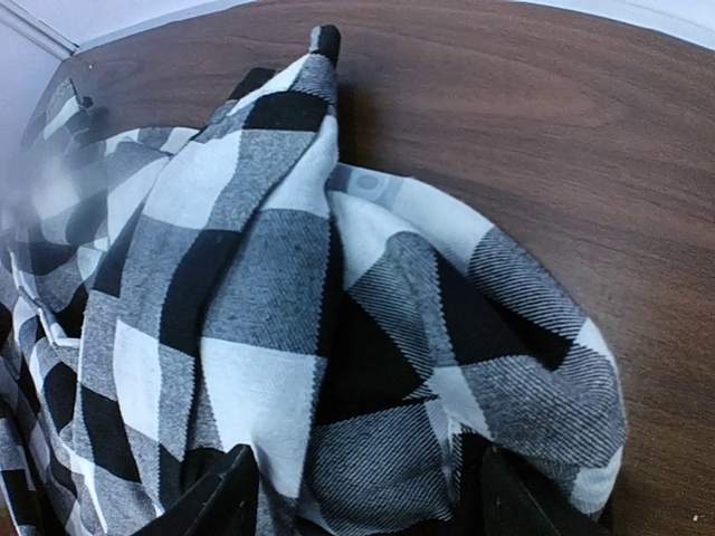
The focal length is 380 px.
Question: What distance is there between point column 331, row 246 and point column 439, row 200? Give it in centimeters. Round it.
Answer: approximately 4cm

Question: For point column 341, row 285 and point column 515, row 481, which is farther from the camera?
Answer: point column 341, row 285

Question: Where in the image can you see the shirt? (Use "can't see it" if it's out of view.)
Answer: column 257, row 279

